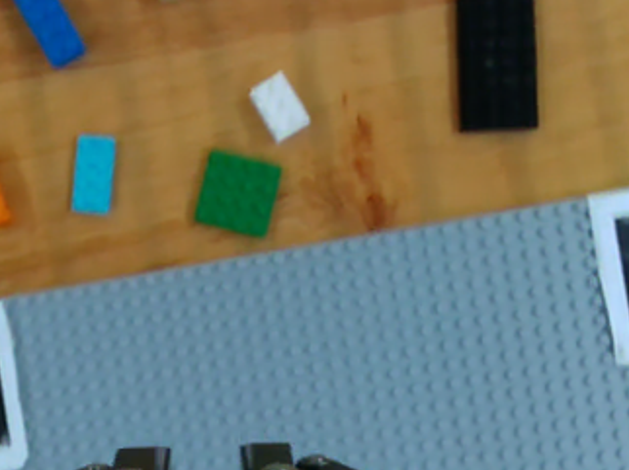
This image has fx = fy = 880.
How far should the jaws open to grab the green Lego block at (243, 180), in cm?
3.0
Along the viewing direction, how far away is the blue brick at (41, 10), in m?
0.363
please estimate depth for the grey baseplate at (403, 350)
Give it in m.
0.366
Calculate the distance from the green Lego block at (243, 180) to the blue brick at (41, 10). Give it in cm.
10.8
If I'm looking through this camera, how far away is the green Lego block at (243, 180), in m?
0.368
